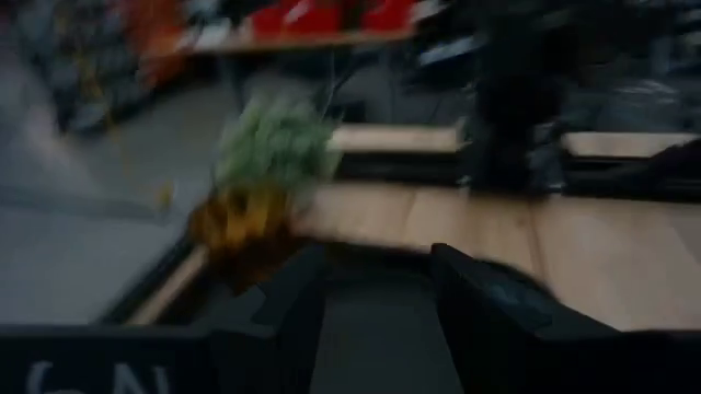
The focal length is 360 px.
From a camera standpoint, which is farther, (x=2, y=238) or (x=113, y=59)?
(x=113, y=59)

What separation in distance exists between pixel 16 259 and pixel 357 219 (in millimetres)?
2340

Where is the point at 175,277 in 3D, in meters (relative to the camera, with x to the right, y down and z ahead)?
(-0.196, 0.085, 0.390)

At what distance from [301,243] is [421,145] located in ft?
0.885

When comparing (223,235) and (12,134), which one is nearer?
(223,235)

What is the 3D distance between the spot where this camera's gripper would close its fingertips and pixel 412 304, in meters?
0.226

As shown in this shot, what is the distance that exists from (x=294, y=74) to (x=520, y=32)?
2759 mm

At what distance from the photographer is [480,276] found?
0.268 ft

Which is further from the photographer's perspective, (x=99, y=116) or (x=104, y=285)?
(x=99, y=116)

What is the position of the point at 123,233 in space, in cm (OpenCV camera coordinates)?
(-129.4, 18.7, 197.6)

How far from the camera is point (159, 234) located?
192.9cm

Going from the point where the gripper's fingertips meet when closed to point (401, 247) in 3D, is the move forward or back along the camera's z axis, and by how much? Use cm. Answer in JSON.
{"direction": "forward", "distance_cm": 25.0}

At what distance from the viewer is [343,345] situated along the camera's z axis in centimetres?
29.4

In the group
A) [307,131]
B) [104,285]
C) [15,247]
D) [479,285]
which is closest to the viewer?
[479,285]

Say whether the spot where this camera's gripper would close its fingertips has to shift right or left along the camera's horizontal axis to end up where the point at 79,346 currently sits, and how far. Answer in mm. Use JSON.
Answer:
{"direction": "left", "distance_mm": 36}

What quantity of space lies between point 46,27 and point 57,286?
1952 millimetres

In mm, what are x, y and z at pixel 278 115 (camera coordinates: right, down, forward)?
(-86, -98, 409)

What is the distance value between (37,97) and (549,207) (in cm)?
346.3

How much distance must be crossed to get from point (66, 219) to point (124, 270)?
0.804 meters

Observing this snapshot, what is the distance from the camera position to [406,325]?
11.94 inches

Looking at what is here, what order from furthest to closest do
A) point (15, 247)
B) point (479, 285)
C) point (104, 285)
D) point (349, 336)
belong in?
point (15, 247), point (104, 285), point (349, 336), point (479, 285)

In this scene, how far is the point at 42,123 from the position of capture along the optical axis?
8.809ft

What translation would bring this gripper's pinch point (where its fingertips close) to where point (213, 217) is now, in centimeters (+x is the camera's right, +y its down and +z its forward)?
(-14.4, -0.3, 22.9)

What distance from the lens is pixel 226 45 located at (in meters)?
2.023

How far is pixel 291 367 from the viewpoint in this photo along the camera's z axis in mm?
64

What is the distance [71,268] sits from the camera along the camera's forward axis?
1777 millimetres

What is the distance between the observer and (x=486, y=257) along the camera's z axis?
365 mm
